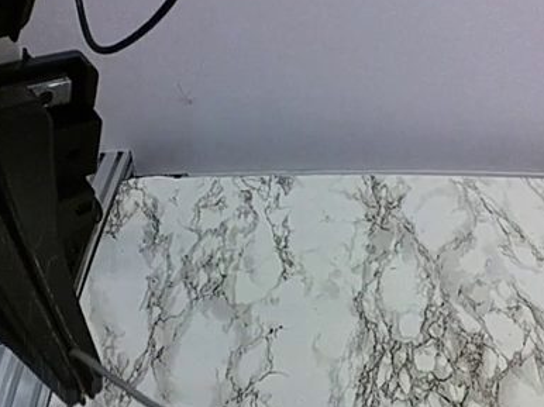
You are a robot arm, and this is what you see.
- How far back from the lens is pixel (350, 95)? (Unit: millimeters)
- Looks like 655 millimeters.
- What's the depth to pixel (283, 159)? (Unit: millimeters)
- Around 729 millimeters.
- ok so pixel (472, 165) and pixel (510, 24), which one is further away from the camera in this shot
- I'd go with pixel (472, 165).
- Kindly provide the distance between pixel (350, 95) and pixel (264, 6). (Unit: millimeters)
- 171 millimeters or so.
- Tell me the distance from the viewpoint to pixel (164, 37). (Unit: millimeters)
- 607 millimeters.
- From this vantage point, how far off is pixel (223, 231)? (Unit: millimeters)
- That's 580 millimeters.
